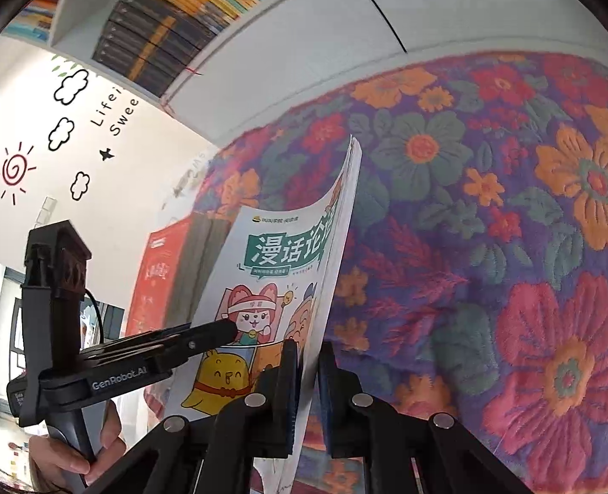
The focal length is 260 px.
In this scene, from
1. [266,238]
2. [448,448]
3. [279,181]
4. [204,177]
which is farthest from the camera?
[204,177]

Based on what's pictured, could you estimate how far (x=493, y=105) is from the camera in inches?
6.92

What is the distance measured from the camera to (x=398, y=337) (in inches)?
6.26

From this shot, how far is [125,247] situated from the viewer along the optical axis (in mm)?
1331

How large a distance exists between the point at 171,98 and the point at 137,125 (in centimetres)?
135.9

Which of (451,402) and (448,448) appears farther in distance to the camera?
(451,402)

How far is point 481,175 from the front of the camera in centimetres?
16.5

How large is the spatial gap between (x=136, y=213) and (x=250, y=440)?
1.712m

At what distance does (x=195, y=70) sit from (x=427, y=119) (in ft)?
1.444

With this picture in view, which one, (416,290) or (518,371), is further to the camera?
(416,290)

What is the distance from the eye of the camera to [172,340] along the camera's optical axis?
0.139 meters

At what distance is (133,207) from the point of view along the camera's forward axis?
137.8 cm

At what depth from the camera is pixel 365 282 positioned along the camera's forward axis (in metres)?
0.194

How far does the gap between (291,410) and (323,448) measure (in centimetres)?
12.9

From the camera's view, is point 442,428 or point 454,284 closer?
point 442,428

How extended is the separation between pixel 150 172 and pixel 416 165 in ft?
5.705

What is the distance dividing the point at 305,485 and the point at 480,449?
0.171 meters

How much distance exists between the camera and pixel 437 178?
7.43 inches

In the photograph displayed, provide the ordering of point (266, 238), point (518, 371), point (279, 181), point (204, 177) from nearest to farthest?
point (518, 371), point (266, 238), point (279, 181), point (204, 177)

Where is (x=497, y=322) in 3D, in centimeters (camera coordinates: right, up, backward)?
(11.8, -4.1, -12.2)

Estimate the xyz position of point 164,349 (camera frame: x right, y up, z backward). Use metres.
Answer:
(-0.080, -0.056, -0.124)

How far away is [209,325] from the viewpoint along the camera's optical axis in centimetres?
16.8

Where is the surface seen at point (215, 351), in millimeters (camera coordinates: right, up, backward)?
(-70, -81, -186)
